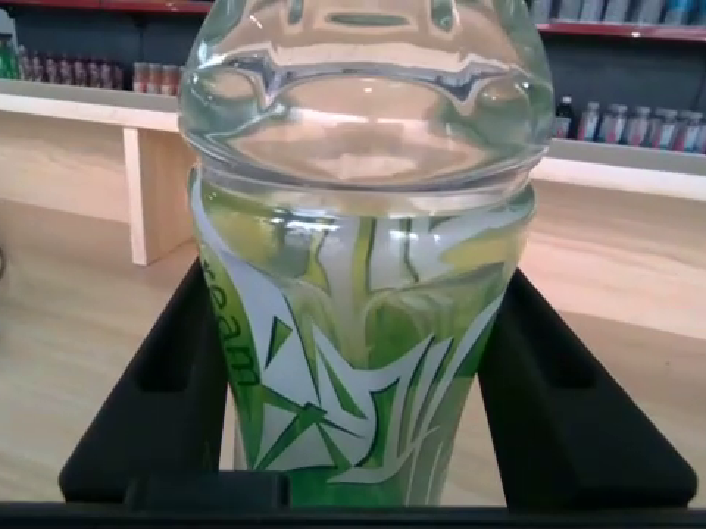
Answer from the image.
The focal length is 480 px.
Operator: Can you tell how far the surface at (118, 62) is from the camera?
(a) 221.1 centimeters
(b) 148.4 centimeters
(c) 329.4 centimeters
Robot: (a)
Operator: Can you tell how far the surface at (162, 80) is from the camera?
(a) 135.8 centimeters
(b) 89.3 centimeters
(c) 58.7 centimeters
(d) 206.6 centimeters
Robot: (d)
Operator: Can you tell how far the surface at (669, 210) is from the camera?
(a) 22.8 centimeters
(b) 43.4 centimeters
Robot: (b)
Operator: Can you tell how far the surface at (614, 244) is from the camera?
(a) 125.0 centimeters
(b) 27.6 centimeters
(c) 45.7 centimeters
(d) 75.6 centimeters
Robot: (c)
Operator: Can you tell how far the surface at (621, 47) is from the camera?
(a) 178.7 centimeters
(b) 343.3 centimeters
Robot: (a)
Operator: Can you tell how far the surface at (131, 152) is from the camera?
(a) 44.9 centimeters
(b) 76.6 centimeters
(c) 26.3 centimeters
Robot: (a)
